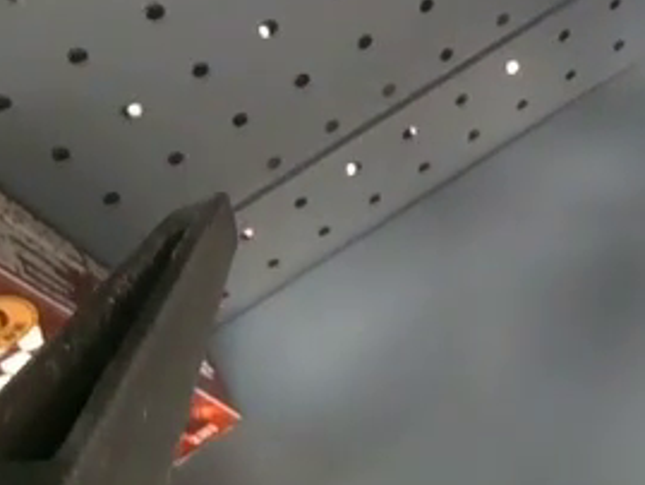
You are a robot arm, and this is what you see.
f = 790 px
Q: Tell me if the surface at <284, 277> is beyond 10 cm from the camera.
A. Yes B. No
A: A
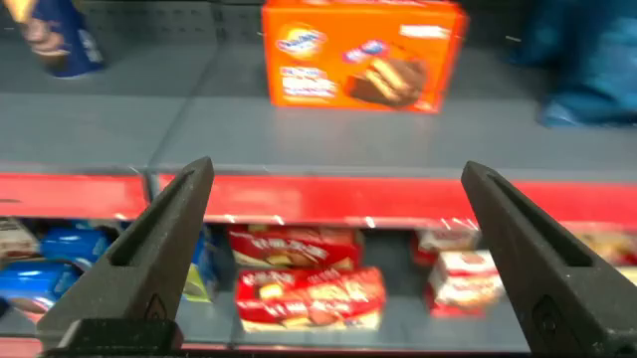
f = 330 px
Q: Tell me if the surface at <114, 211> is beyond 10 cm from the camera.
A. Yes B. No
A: A
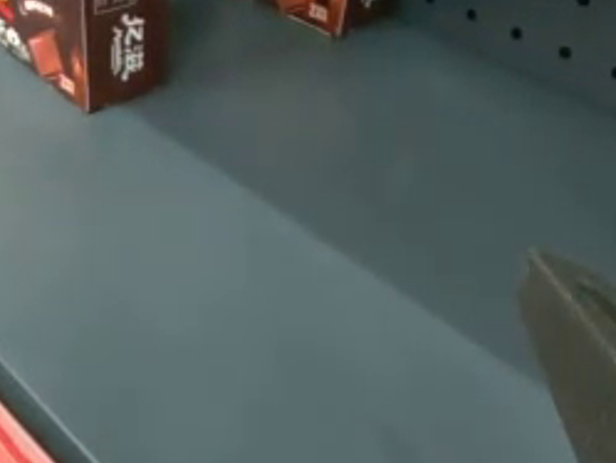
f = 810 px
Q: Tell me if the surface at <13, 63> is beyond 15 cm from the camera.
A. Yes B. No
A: A
